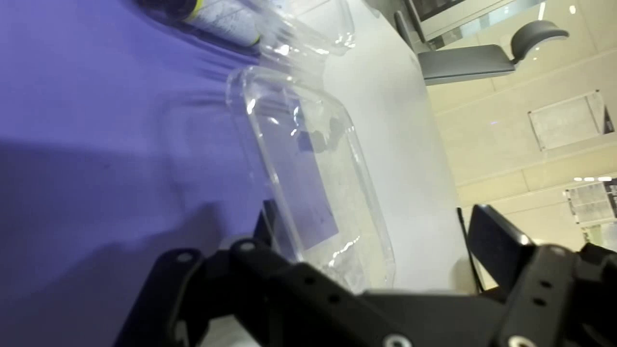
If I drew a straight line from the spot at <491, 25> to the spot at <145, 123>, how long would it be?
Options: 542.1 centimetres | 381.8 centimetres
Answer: 542.1 centimetres
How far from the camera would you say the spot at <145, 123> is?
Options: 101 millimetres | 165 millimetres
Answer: 165 millimetres
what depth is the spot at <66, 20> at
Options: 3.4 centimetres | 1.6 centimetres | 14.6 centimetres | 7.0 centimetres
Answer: 14.6 centimetres
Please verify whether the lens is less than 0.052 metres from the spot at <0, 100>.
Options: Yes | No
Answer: No
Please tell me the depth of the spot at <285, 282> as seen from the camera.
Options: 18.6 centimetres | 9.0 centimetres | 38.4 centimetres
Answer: 9.0 centimetres
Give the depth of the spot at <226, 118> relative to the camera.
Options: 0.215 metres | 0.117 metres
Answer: 0.215 metres
